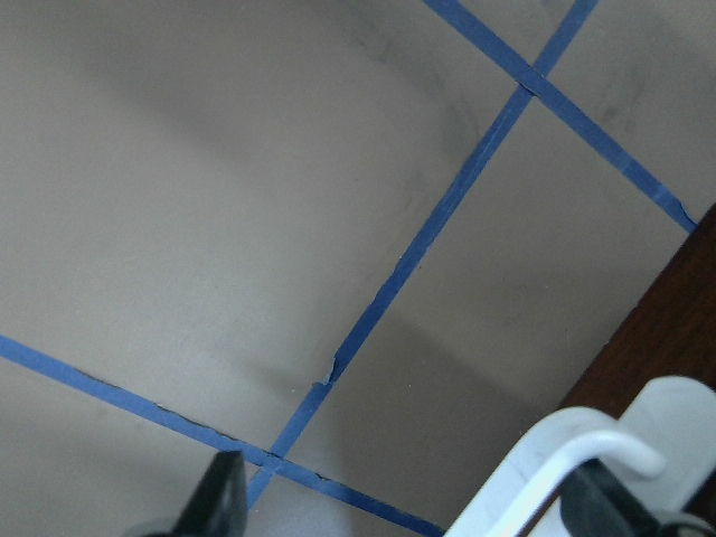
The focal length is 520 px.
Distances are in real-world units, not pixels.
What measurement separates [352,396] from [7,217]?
7.40 inches

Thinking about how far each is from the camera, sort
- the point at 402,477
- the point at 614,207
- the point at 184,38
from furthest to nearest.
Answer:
the point at 402,477 → the point at 614,207 → the point at 184,38

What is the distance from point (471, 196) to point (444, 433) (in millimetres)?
143

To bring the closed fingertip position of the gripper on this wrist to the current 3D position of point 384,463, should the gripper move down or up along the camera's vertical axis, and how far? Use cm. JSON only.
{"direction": "down", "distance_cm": 5.8}

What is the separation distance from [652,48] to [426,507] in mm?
291

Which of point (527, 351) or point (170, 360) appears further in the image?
point (527, 351)

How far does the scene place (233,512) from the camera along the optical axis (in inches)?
5.17

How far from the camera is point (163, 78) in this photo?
22.3 cm

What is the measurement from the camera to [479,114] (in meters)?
0.257

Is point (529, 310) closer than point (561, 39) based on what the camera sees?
No

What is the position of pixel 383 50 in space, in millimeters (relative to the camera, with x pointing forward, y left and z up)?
(239, -9, 99)

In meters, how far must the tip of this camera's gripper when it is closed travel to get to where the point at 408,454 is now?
0.159

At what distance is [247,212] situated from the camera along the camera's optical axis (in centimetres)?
24.7

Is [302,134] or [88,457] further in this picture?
[88,457]

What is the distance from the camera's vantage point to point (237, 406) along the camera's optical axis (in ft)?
0.904

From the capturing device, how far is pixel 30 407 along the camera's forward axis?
0.826 ft

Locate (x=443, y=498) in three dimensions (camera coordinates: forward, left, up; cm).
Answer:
(32.4, -5.0, -14.6)

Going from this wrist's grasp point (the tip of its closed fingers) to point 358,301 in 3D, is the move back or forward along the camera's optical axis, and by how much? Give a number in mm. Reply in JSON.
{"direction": "forward", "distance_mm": 113}

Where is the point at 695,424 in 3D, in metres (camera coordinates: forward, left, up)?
(0.146, -0.094, -0.045)

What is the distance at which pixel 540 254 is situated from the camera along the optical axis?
28.8cm

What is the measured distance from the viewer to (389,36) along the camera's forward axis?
0.778 ft

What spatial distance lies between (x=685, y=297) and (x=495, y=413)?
152mm

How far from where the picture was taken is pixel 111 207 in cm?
23.3

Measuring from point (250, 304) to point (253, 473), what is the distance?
0.101 m

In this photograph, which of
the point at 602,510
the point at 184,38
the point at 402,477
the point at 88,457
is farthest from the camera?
the point at 402,477

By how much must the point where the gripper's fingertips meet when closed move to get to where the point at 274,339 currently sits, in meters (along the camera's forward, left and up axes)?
(0.109, 0.057, 0.021)

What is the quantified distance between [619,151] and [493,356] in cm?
13.2
